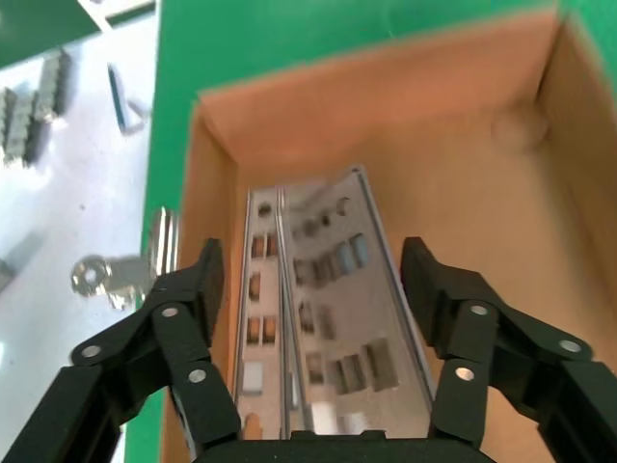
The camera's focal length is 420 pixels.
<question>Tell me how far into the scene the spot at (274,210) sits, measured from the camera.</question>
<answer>231 millimetres</answer>
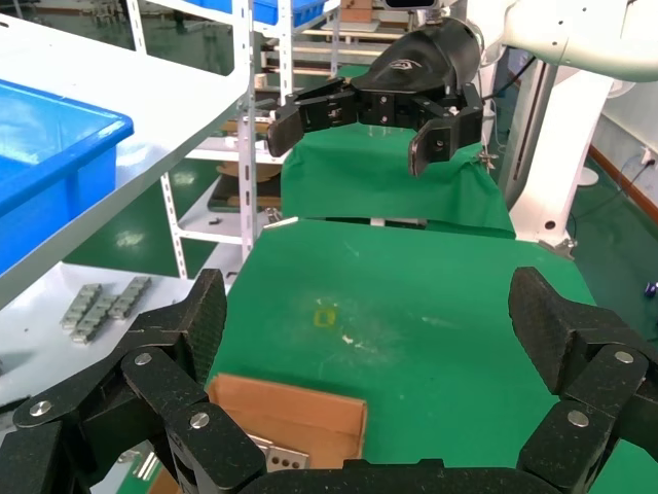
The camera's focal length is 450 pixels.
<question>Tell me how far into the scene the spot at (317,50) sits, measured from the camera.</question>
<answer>2373 millimetres</answer>
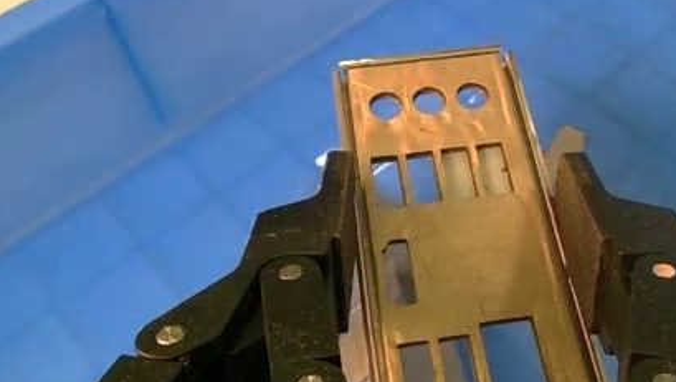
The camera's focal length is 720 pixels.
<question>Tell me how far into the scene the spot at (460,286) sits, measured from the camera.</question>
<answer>154 millimetres</answer>
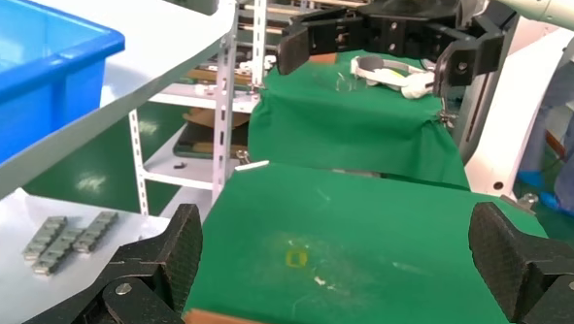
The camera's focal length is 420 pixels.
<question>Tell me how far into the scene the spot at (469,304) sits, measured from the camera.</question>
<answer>575 millimetres</answer>
